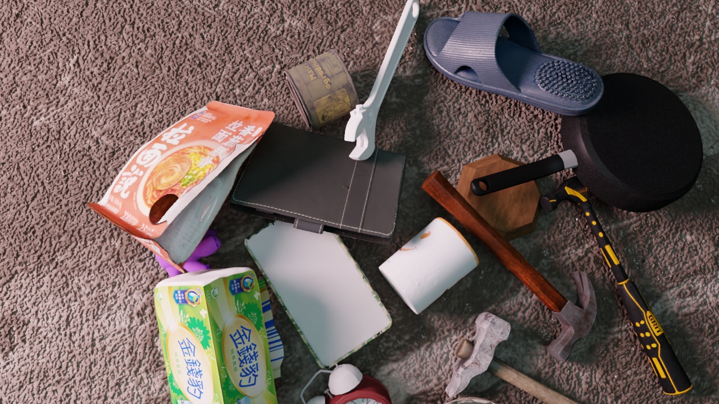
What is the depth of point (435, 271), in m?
0.637
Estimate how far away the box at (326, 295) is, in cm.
68.7
